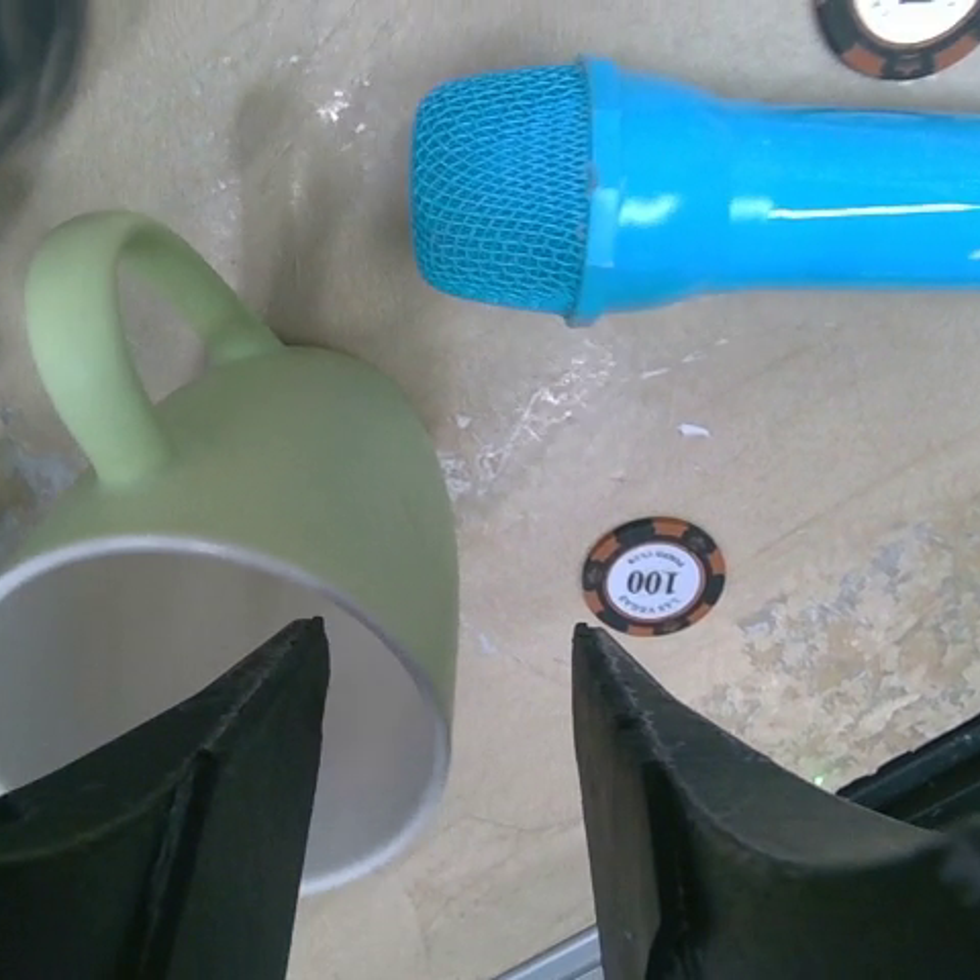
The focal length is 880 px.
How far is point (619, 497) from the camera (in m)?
0.23
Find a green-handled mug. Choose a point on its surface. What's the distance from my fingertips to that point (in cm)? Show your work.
Where the fingertips would meet: at (448, 642), depth ≈ 14.8 cm
Green-handled mug: at (256, 511), depth ≈ 13.0 cm
Forward = object depth − fingertip depth = 13.0 − 14.8 = -1.8 cm
Right of the fingertips ≈ -2.7 cm
Down from the fingertips ≈ -2.2 cm
Straight-line distance = √(forward² + right² + down²) = √((-1.8)² + (-2.7)² + (-2.2)²) = 3.9 cm
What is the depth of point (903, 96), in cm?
18.2
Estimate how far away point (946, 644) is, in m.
0.26
